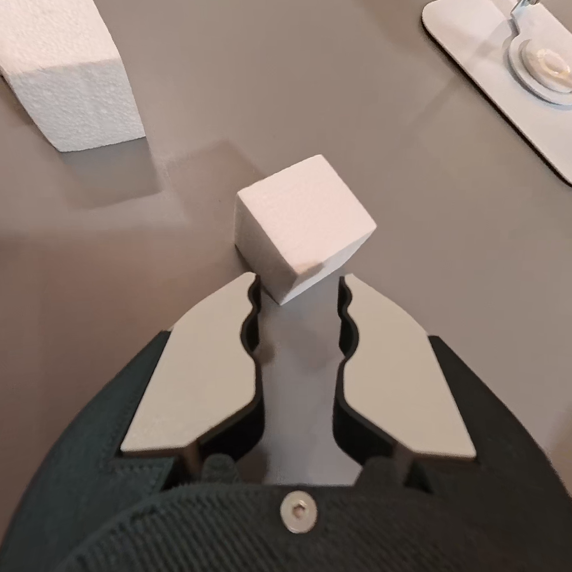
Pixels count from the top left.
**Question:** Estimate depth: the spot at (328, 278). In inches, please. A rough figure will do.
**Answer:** From where the picture was taken, the spot at (328, 278) is about 7 inches away.

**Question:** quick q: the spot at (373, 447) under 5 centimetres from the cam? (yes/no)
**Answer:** no

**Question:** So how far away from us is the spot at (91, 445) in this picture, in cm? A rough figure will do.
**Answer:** The camera is separated from the spot at (91, 445) by 6 centimetres.

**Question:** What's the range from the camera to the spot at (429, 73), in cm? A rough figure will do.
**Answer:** Seen from the camera, the spot at (429, 73) lies at a depth of 27 centimetres.

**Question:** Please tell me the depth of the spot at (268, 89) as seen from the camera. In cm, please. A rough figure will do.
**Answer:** In camera coordinates, the spot at (268, 89) has a depth of 23 centimetres.

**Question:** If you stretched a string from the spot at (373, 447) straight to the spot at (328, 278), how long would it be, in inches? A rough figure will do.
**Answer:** As the crow flies, the spot at (373, 447) to the spot at (328, 278) is 5 inches.

